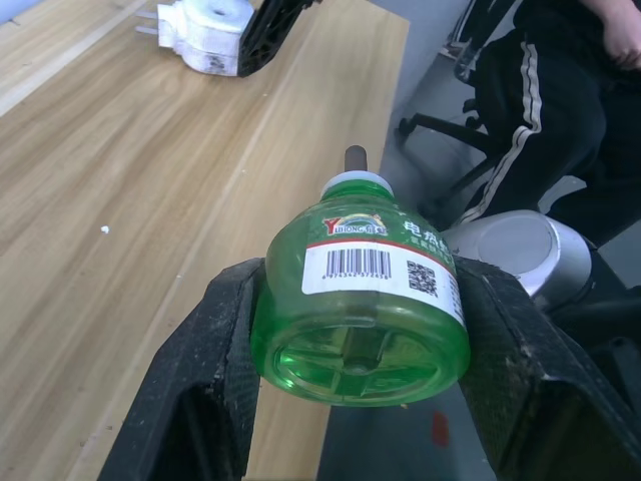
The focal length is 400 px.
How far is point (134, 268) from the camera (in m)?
0.214
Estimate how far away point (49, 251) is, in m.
0.204
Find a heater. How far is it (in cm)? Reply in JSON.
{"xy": [204, 36], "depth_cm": 28.6}
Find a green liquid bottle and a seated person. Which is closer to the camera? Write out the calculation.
Green liquid bottle: pixel (365, 301), depth ~ 6.5 cm
Seated person: pixel (561, 90), depth ~ 85.0 cm
Comparison: 6.5 < 85.0
Answer: green liquid bottle
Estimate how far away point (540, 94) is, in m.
0.862
